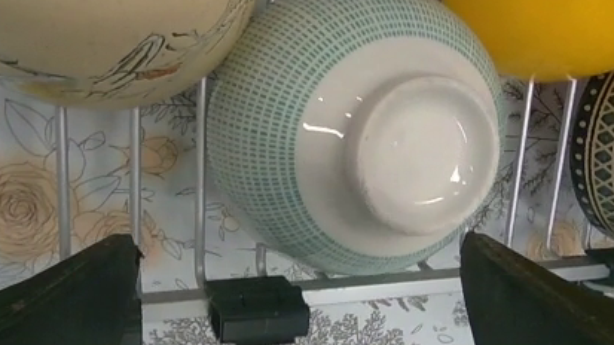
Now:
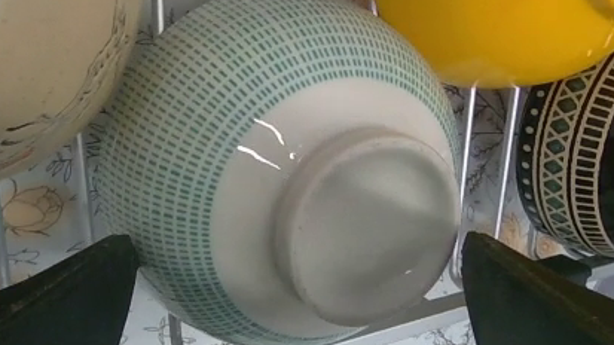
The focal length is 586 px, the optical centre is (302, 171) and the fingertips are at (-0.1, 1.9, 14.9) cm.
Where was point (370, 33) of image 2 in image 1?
[433, 8]
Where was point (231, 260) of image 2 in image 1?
[309, 170]
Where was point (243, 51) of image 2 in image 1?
[331, 12]
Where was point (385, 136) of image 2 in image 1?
[439, 76]
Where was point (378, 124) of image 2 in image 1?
[435, 71]
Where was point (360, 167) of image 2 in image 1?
[417, 97]
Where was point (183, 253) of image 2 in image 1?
[272, 165]
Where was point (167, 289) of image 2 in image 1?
[255, 199]
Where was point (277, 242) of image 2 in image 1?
[348, 152]
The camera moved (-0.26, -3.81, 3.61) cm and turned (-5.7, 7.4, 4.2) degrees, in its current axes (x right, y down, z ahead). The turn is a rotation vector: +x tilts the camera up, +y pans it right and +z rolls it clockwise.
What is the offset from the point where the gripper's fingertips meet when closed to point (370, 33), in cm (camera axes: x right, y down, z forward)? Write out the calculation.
In image 1: (433, 8)
Lens distortion: small
Without the rotation = (433, 8) rotated by (5.7, -7.4, -4.2) degrees = (344, -60)
Shift in y = -60 - 33 = -93 px
Pixels from centre = -60 - 171 = -231 px
Depth = (focal length * move down - pixels from centre * move ahead) / shift = (586 * (-3.81) - (-231) * 3.61) / (-93) = (-2232.66 - (-833.91)) / (-93) = -1398.75 / (-93) = 15.0 cm
Right of the camera = (x - centre x) * depth / focal length = (370 - 302) * 15.0 / 586 = 1.7 cm
Down from the camera = (y - centre y) * depth / focal length = (33 - 171) * 15.0 / 586 = -3.5 cm
From the fingertips = (right, down, depth) - fingertips = (1.7, -3.5, 15.0) - (-0.1, 1.9, 14.9) = (1.8, -5.4, 0.1) cm
Is that point where the fingertips would close? no
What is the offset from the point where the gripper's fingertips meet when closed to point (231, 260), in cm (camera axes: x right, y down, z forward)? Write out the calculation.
In image 1: (309, 170)
Lens distortion: small
Without the rotation = (309, 170) rotated by (5.7, -7.4, -4.2) degrees = (231, 114)
Shift in y = 114 - 260 = -146 px
Pixels from centre = 114 - 171 = -57 px
Depth = (focal length * move down - pixels from centre * move ahead) / shift = (586 * (-3.81) - (-57) * 3.61) / (-146) = (-2232.66 - (-205.77)) / (-146) = -2026.89 / (-146) = 13.9 cm
Right of the camera = (x - centre x) * depth / focal length = (231 - 302) * 13.9 / 586 = -1.7 cm
Down from the camera = (y - centre y) * depth / focal length = (260 - 171) * 13.9 / 586 = 2.1 cm
From the fingertips = (right, down, depth) - fingertips = (-1.7, 2.1, 13.9) - (-0.1, 1.9, 14.9) = (-1.6, 0.2, -1.0) cm
Is that point where the fingertips would close? yes
